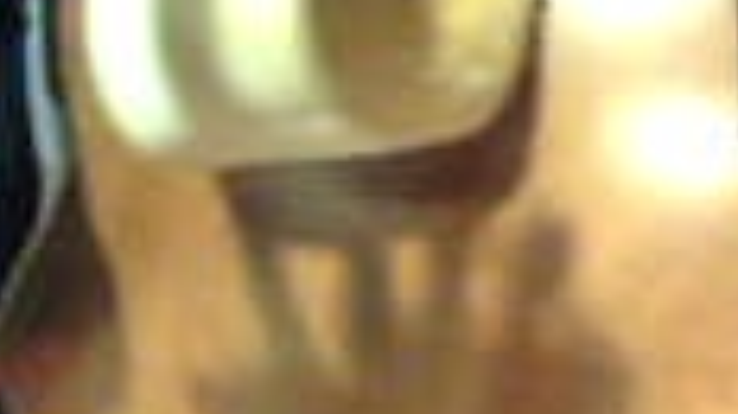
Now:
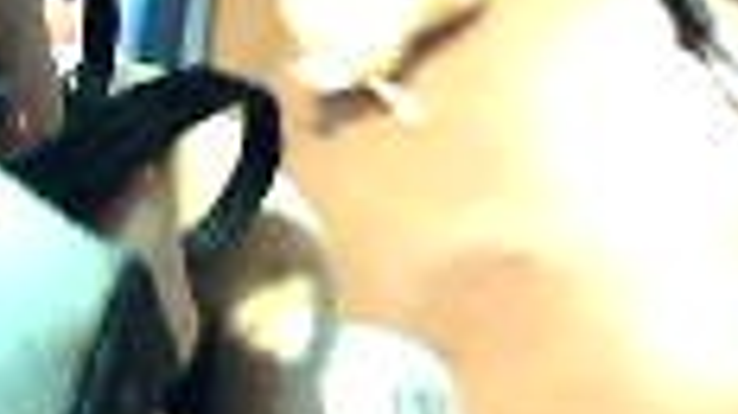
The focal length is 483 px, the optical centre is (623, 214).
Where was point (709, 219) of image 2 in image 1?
out of view
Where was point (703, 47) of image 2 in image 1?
out of view
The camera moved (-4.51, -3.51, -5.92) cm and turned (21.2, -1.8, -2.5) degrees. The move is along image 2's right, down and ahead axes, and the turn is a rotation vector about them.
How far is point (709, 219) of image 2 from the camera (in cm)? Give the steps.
In image 1: out of view, so can't triangulate
Estimated depth ≈ 23.3 cm
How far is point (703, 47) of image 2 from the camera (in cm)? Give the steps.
In image 1: out of view, so can't triangulate
Estimated depth ≈ 24.4 cm
